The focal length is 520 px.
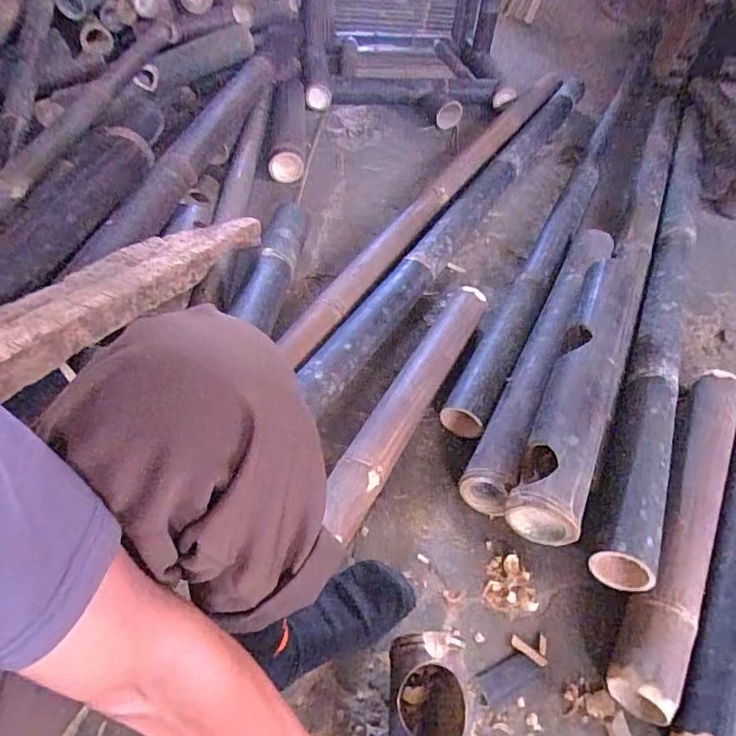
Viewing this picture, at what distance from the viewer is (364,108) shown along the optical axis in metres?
1.584

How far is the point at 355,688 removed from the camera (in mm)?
589

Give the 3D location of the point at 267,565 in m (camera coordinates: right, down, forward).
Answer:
(-0.071, 0.140, 0.371)

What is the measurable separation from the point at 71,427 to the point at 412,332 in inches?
27.82

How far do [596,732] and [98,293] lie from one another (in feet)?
2.620

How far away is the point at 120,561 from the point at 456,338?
686 mm

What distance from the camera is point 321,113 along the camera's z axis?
1577mm

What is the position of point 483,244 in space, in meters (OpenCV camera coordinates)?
(0.252, -0.270, 1.138)

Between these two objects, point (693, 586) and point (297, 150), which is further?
point (297, 150)

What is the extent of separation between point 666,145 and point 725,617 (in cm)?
116.8

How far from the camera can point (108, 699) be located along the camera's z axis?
0.929 ft

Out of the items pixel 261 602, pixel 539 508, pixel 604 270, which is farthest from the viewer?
pixel 604 270

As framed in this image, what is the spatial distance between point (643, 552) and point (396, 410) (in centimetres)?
35.5

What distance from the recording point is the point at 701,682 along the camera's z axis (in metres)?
0.573

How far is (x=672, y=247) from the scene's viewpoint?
3.345 feet

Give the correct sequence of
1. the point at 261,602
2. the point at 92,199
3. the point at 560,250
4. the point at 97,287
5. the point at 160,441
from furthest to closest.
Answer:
the point at 560,250
the point at 92,199
the point at 97,287
the point at 261,602
the point at 160,441

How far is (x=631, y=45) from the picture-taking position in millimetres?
1778

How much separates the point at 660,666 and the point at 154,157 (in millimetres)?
1135

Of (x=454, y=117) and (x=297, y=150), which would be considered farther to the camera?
(x=454, y=117)

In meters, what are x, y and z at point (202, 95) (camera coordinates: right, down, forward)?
(-0.492, -0.808, 1.547)

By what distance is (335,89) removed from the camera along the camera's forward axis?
63.67 inches

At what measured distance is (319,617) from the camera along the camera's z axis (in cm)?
56.3

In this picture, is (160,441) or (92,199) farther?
(92,199)
